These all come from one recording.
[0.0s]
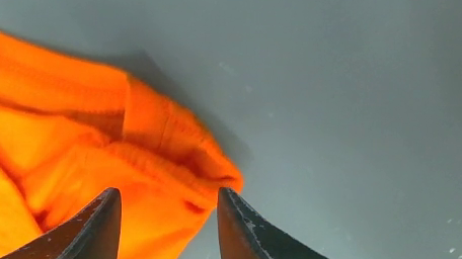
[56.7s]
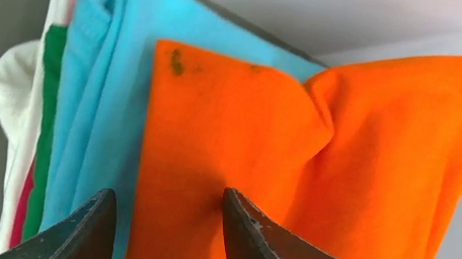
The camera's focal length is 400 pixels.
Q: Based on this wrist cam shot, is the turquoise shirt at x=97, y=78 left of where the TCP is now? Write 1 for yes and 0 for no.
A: 1
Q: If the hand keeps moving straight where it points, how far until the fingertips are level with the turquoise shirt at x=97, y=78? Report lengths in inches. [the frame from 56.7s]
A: around 1.4 inches
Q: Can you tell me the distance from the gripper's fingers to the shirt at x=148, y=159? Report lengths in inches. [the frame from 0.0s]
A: around 0.9 inches
